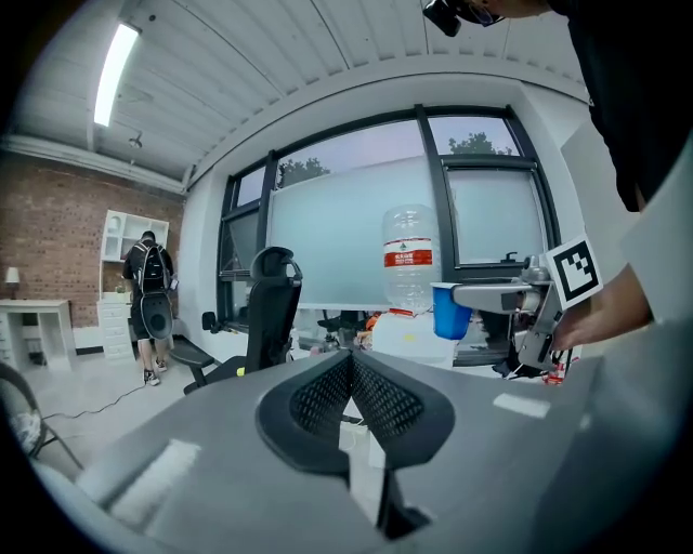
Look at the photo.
**Which lies at the greater depth: the bottle at (407, 256) or the cup at (448, 310)? Answer in a sentence.**
Of the two, the bottle at (407, 256) and the cup at (448, 310), the farther is the bottle.

**what is distance of pixel (314, 208) to the camera
In cm, please. Round it. Answer in a sentence.**
In this image, the depth of pixel (314, 208) is roughly 140 centimeters.

**I'd like to know which is nearer the camera: pixel (386, 293) or pixel (461, 142). Answer in a sentence.**
Out of pixel (386, 293) and pixel (461, 142), closest to the camera is pixel (386, 293).

